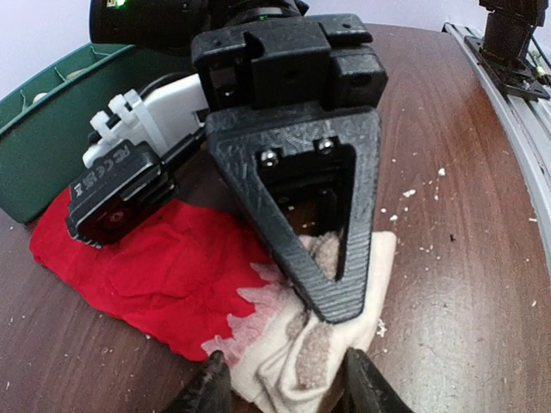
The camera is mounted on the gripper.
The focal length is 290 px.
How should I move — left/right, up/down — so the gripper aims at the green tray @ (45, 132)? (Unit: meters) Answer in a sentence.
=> To line the gripper up with the green tray @ (45, 132), it should move 0.186 m to the left and 0.074 m up.
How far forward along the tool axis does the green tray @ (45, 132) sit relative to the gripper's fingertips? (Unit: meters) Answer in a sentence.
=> Depth-wise, along the approach, the green tray @ (45, 132) lies in front of the fingers by 0.110 m.
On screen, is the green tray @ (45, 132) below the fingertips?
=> No.
